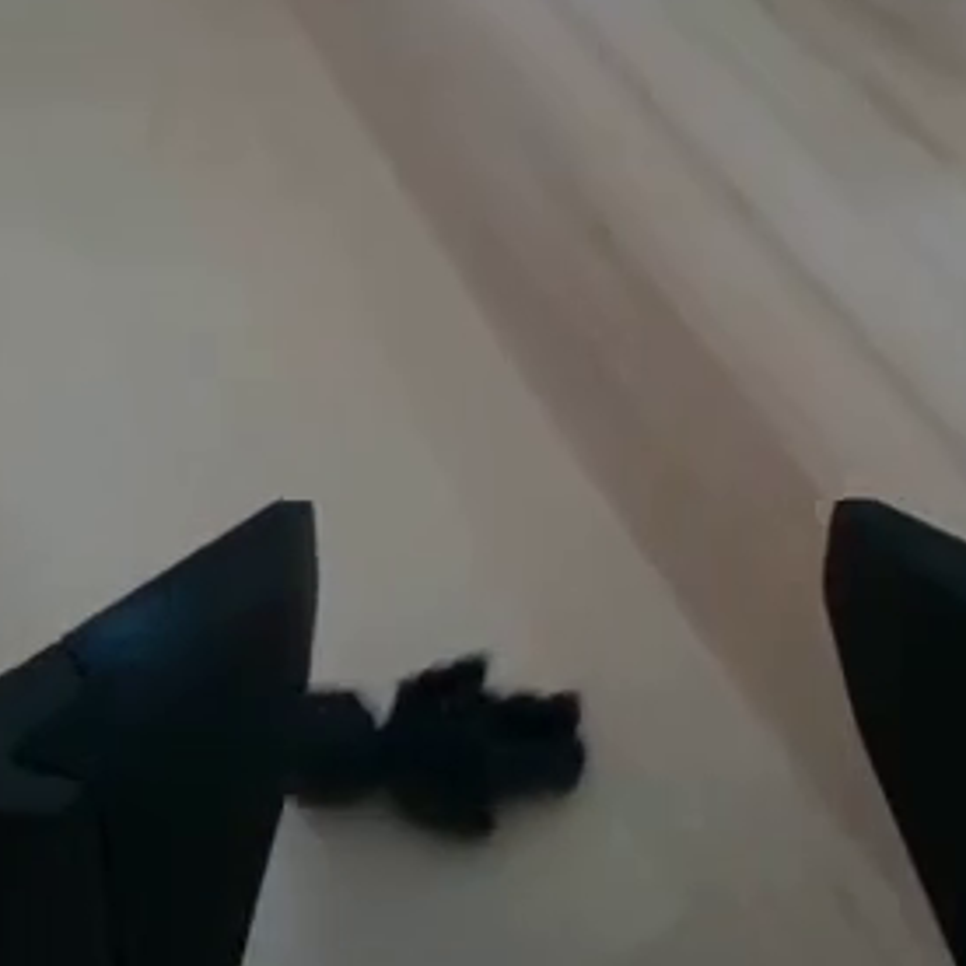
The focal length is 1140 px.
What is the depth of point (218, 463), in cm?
15.9
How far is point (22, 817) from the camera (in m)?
0.051
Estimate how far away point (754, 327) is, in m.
0.176
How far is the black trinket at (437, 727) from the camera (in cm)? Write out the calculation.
Actual size ≈ 1.9 cm
Edge pixels: (437, 666), (437, 831)
Size in the image = 831 - 666 = 165 px
Depth = focal length * actual size / size in the image = 1140 * 1.9 / 165 = 13.1 cm
